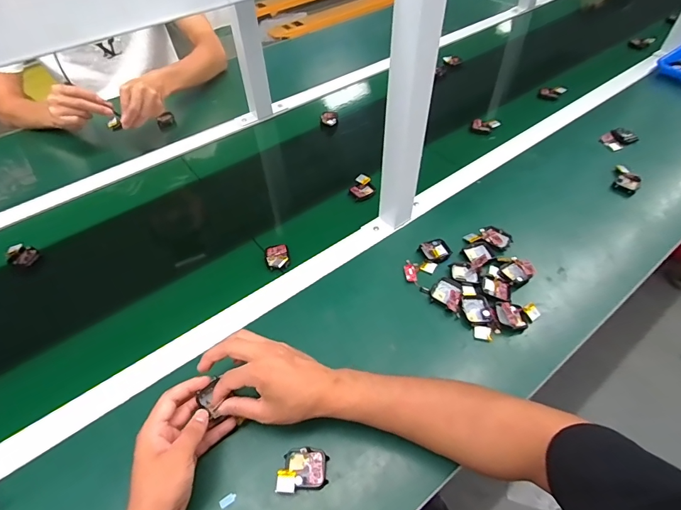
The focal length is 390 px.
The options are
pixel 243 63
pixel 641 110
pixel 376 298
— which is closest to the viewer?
pixel 376 298

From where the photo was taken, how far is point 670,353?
1158 mm

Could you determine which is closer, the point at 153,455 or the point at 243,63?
the point at 153,455

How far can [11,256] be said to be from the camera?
60.1 centimetres

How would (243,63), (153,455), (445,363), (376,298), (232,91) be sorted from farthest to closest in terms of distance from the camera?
(232,91), (243,63), (376,298), (445,363), (153,455)

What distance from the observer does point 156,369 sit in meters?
0.506

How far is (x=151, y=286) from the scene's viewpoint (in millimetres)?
1214

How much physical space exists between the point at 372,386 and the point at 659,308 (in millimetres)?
1250

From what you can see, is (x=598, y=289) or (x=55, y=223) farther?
(x=55, y=223)

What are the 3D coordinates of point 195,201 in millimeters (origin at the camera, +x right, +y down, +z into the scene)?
(-463, -170, 1241)

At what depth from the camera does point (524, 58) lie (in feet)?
3.995

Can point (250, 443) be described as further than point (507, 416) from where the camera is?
Yes

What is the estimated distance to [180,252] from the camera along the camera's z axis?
122.2cm

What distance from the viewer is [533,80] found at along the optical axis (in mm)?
1196

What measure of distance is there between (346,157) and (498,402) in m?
0.603

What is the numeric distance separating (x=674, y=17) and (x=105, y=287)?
1.639 meters

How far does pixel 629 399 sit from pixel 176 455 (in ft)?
4.545

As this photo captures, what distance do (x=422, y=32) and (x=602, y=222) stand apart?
440 millimetres

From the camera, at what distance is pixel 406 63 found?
44.5cm

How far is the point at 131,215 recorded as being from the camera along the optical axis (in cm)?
113.3

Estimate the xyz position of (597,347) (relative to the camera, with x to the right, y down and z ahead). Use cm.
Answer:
(81.6, 29.5, 124.8)

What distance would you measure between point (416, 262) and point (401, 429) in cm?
25.6

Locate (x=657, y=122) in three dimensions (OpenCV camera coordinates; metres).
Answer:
(0.684, -0.287, 0.848)
